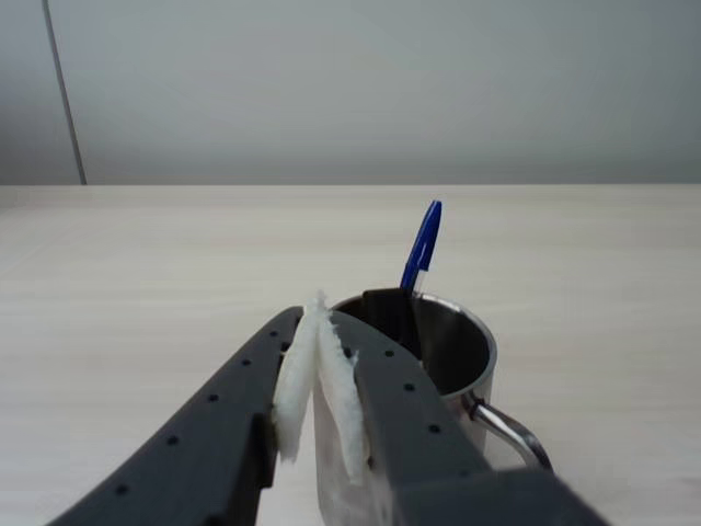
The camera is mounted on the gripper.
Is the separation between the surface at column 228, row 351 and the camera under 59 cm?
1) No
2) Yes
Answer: 2
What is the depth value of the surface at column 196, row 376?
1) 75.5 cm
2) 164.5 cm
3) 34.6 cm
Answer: 3
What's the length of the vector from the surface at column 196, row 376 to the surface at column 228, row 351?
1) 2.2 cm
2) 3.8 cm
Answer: 2
